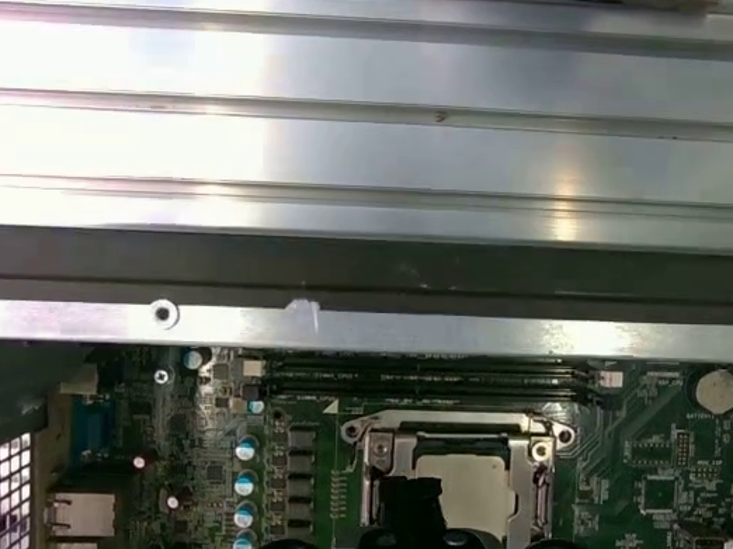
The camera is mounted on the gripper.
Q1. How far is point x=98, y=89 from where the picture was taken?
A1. Close to 26.2 cm.

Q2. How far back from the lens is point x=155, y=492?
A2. That's 23.8 cm.

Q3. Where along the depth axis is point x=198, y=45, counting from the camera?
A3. Point x=198, y=45 sits about 26.4 cm away.

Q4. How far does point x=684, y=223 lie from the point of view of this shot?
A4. The depth is 27.6 cm.

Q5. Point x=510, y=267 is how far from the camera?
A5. About 9.1 cm from the camera.

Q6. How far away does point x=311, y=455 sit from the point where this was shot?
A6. The depth is 23.5 cm.

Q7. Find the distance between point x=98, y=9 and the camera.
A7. About 26.0 cm from the camera.

